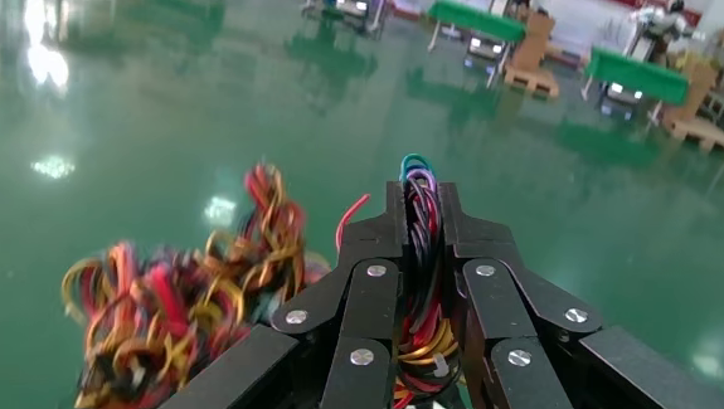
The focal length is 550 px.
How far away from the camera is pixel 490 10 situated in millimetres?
6563

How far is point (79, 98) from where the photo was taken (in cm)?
298.6

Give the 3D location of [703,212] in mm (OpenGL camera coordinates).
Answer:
(2522, -56, -3935)

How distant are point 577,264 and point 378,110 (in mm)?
1822

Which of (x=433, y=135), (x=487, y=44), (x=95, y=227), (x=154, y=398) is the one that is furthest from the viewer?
(x=487, y=44)

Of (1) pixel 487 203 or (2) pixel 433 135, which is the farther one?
(2) pixel 433 135

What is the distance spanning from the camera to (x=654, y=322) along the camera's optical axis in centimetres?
258.9

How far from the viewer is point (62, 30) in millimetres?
3704

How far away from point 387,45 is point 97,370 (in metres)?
5.434

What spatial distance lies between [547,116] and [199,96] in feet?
10.254

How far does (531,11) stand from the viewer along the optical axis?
5925 mm

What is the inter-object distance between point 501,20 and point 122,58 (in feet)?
12.873

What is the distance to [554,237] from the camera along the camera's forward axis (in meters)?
3.058

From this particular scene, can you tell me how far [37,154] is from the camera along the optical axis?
97.07 inches

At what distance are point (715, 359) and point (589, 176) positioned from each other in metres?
1.783

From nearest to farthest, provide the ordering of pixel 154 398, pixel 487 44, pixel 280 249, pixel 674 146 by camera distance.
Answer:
pixel 154 398
pixel 280 249
pixel 674 146
pixel 487 44

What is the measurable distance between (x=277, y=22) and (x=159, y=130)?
269.0 centimetres

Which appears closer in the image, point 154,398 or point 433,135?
point 154,398

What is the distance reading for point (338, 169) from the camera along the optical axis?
3.073 meters

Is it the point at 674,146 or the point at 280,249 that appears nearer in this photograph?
the point at 280,249

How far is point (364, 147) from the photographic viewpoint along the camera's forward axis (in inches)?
134.44

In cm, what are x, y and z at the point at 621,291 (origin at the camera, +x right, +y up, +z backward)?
(132.5, -44.4, -275.2)

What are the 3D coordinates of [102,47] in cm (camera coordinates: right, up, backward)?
(-169.9, 103.5, -364.0)
